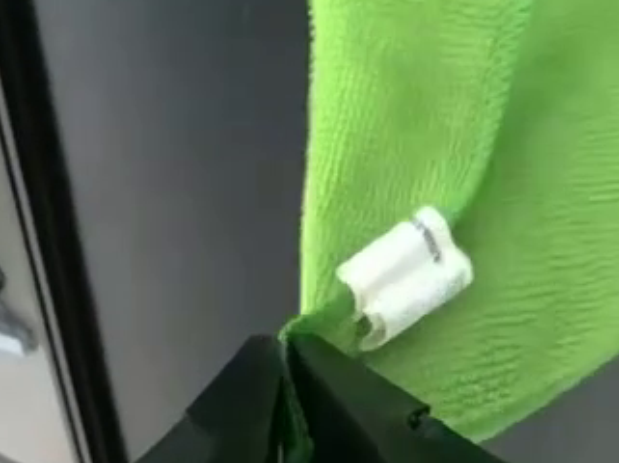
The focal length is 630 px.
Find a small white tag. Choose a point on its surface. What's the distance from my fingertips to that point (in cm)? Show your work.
Where the fingertips would meet: pixel (286, 375), depth ≈ 11.0 cm
Small white tag: pixel (402, 276), depth ≈ 11.3 cm
Ahead = object depth - fingertip depth = 11.3 - 11.0 = 0.3 cm
Right of the fingertips ≈ 2.1 cm
Down from the fingertips ≈ -1.7 cm
Distance = √(ahead² + right² + down²) = √(0.3² + 2.1² + (-1.7)²) = 2.7 cm
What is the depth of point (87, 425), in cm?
37.3
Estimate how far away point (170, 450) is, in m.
0.066
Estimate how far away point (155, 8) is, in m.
0.258
